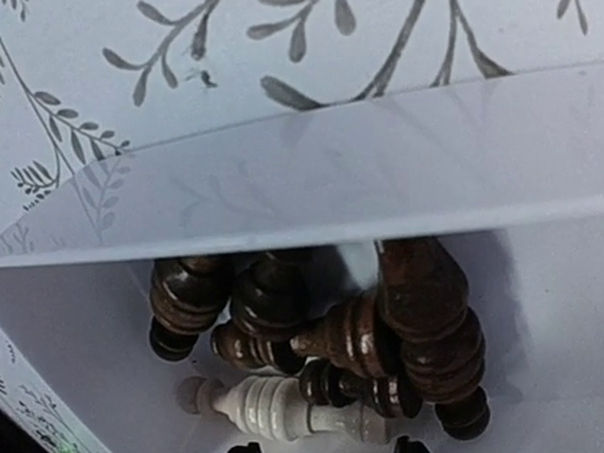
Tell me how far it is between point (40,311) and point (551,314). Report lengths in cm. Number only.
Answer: 10.0
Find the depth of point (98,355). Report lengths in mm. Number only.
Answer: 98
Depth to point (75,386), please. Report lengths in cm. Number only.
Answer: 9.4
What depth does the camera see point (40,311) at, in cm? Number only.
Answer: 8.7
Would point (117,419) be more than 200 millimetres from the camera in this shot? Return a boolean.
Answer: False
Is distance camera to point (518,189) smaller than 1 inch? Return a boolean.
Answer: False
